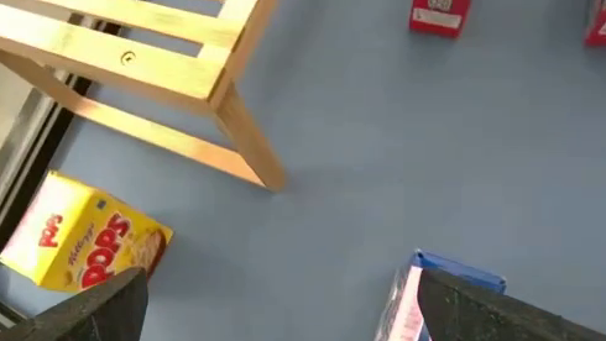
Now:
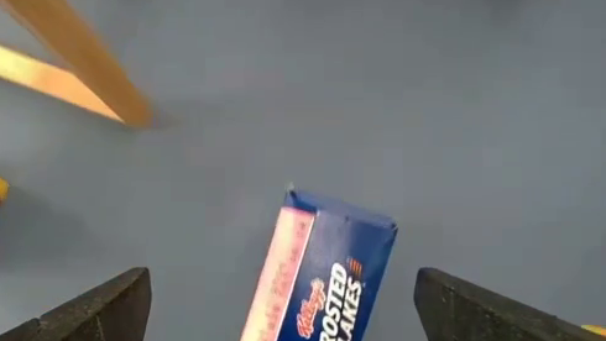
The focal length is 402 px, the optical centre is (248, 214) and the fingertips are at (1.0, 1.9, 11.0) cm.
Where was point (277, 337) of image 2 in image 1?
out of view
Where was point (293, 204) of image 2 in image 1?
[420, 263]
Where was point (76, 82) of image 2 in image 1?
[236, 158]
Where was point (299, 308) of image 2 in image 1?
[427, 340]
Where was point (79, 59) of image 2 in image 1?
[247, 145]
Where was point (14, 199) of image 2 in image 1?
[176, 244]
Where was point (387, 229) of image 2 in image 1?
[497, 284]
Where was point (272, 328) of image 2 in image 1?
out of view
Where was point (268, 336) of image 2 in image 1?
out of view
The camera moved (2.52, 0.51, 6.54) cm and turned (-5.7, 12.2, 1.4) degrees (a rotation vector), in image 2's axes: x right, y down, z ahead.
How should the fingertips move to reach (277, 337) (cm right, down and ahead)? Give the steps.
Same point in image 1: out of view, so can't triangulate
Estimated depth ≈ 13.8 cm
Right of the camera = (x - centre x) * depth / focal length = (277 - 248) * 13.8 / 402 = 1.0 cm
Down from the camera = (y - centre y) * depth / focal length = (337 - 214) * 13.8 / 402 = 4.2 cm
Offset = (right, down, depth) - fingertips = (1.0, 4.2, 13.8) - (1.0, 1.9, 11.0) = (0.0, 2.3, 2.8) cm
Between the fingers? no
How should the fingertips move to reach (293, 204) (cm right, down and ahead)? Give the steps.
Same point in image 1: (420, 263)
Lens distortion: small
Without the rotation = (420, 263) rotated by (5.7, -12.2, -1.4) degrees = (326, 218)
Disparity in x = 326 - 293 = 33 px
Pixels from centre = 326 - 248 = 78 px
Depth = (focal length * move right - pixels from centre * move ahead) / disparity = (402 * 2.52 - 78 * 6.54) / 33 = (1013.04 - 510.12) / 33 = 502.92 / 33 = 15.2 cm
Right of the camera = (x - centre x) * depth / focal length = (293 - 248) * 15.2 / 402 = 1.7 cm
Down from the camera = (y - centre y) * depth / focal length = (204 - 214) * 15.2 / 402 = -0.4 cm
Offset = (right, down, depth) - fingertips = (1.7, -0.4, 15.2) - (1.0, 1.9, 11.0) = (0.7, -2.3, 4.2) cm
Between the fingers? no
